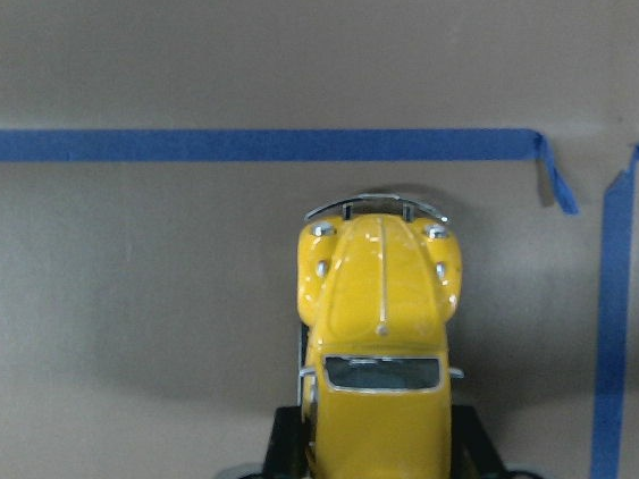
Query: Is the spot at (566, 333) or is the spot at (355, 295) the farther one from the camera?
Result: the spot at (566, 333)
